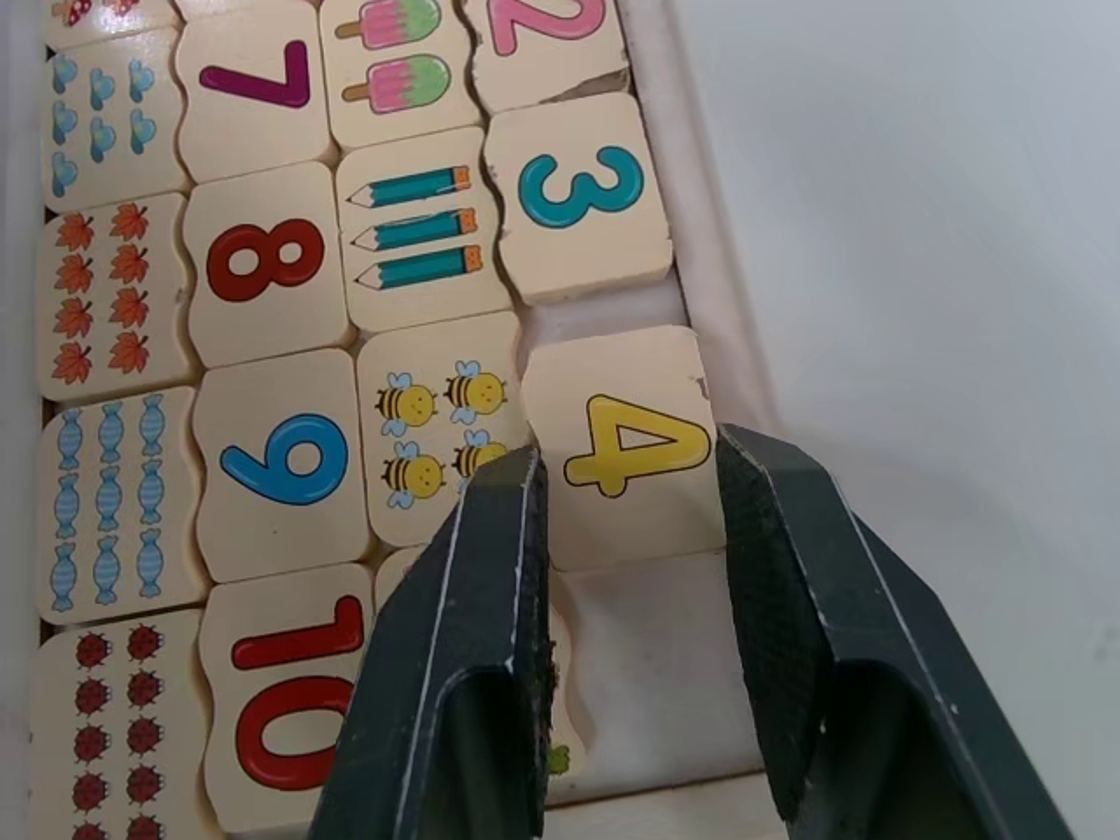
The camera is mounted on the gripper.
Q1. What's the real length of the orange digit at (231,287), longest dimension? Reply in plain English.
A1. From one end to the other, the orange digit at (231,287) is roughly 0.022m.

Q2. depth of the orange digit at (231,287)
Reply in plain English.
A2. The camera sees the orange digit at (231,287) at a depth of 0.120m.

